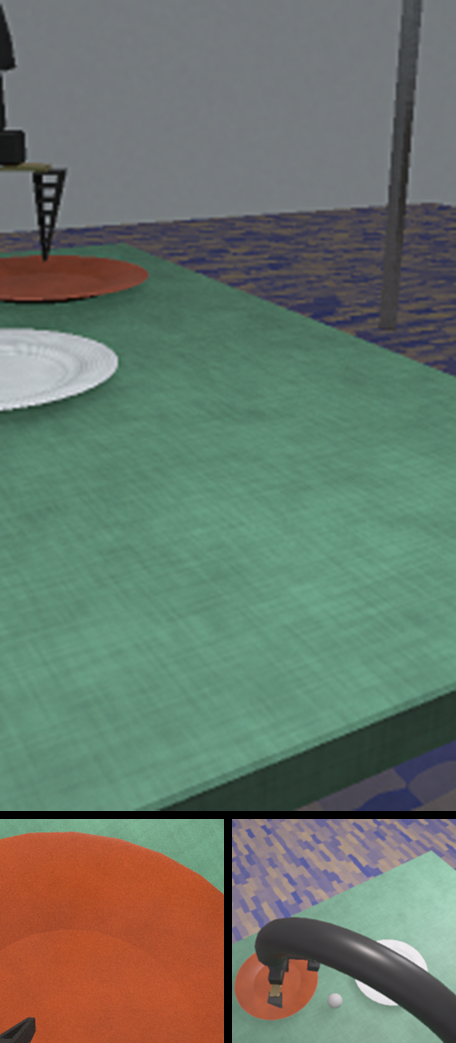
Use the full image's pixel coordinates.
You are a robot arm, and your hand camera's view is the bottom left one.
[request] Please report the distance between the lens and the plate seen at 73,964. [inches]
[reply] Approximately 7.4 in
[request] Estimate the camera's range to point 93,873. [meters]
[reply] Approximately 0.162 m
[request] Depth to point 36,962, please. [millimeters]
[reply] Approximately 189 mm
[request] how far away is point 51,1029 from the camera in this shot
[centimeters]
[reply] Approximately 20.1 cm
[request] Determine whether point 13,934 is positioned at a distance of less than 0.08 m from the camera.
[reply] No
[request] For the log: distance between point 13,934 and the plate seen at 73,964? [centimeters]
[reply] Approximately 3.5 cm
